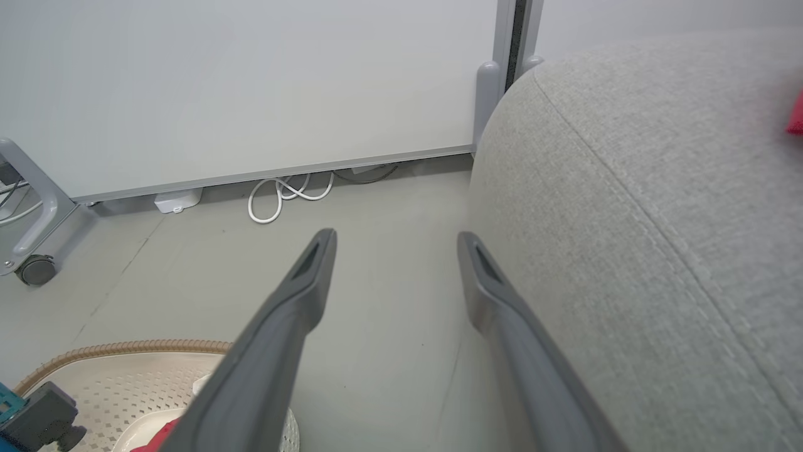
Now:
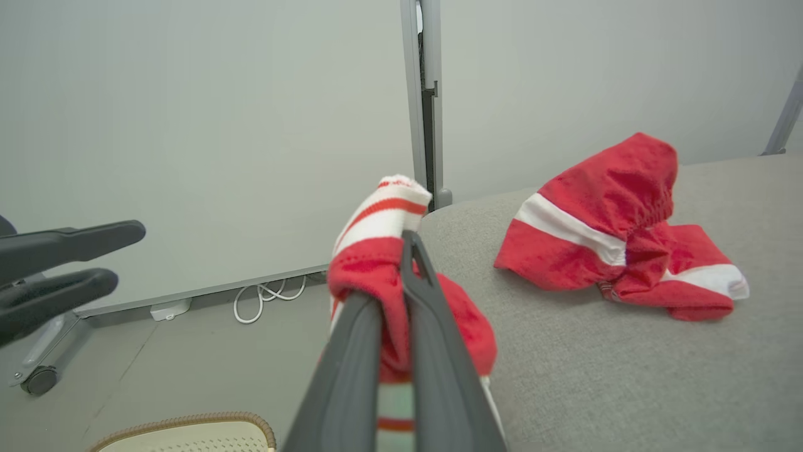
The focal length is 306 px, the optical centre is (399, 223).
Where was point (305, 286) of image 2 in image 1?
[332, 185]
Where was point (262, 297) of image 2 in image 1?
[281, 195]
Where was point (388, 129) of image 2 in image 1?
out of view
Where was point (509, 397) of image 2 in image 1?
out of view
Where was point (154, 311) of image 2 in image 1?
[159, 202]
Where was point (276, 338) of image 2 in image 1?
[295, 244]
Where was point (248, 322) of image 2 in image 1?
[264, 223]
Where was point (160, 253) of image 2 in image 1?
[151, 128]
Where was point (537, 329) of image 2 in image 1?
out of view
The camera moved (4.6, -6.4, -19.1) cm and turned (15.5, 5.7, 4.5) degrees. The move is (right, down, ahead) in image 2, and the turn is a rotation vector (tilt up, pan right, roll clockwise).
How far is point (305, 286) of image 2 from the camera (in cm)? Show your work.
Same point in image 1: (332, 185)
Lens distortion: small
Corrected for the turn = (332, 185) rotated by (-15.5, -5.7, -4.5) degrees = (299, 275)
Disparity in y = 275 - 286 = -11 px
Pixels from centre = 275 - 223 = 52 px
Depth = (focal length · move down - pixels from centre · move ahead) / disparity = (306 · (-6.4) - 52 · (-19.1)) / (-11) = (-1958.4 - (-993.2)) / (-11) = -965.2 / (-11) = 87.7 cm
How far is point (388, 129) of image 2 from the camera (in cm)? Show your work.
Same point in image 1: out of view, so can't triangulate
Estimated depth ≈ 70.0 cm
